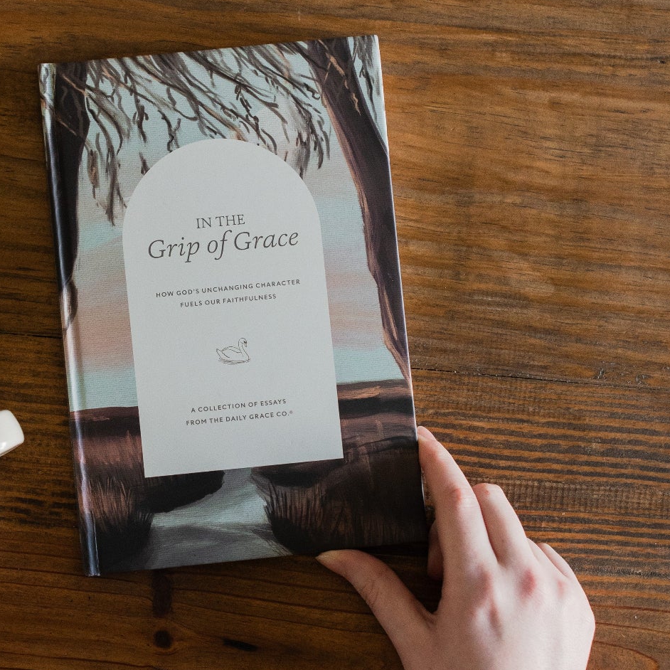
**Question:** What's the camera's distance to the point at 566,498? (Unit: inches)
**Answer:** 21.7 inches.

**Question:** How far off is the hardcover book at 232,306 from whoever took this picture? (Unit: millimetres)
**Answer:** 541 millimetres.

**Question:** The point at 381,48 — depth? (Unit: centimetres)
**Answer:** 55.4 centimetres.

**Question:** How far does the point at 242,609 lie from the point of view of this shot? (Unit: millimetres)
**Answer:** 544 millimetres.

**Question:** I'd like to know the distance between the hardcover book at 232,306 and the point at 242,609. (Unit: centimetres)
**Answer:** 13.3 centimetres.

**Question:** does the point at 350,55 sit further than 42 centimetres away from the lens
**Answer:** Yes.

